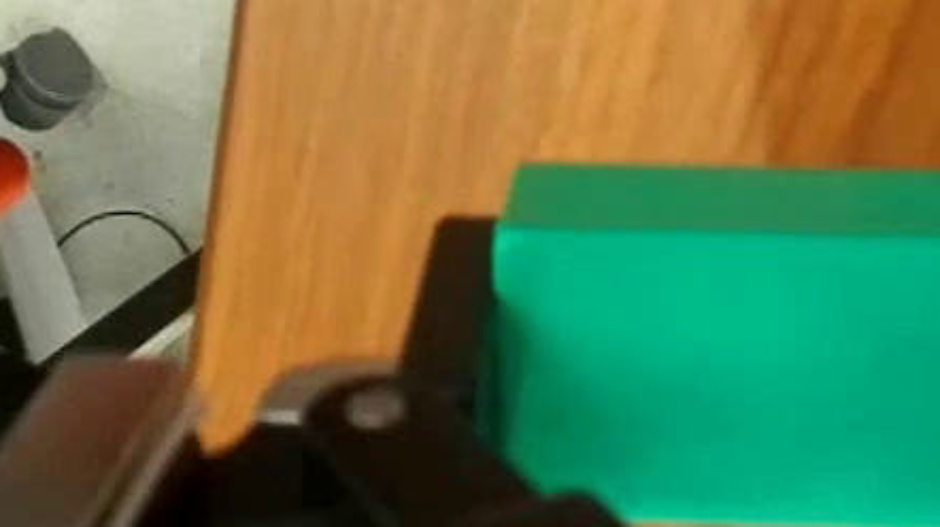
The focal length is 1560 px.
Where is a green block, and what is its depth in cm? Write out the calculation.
Location: (828, 349)
Opposite edges: (809, 523), (820, 173)
Span in the image = √((820 − 809)² + (523 − 173)²) = 350 px
Real span ≈ 3.6 cm
Distance = focal length × real span / span in the image = 1560 × 3.6 / 350 = 16.0 cm
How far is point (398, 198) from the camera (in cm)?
23.0
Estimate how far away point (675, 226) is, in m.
0.148
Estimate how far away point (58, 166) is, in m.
1.303
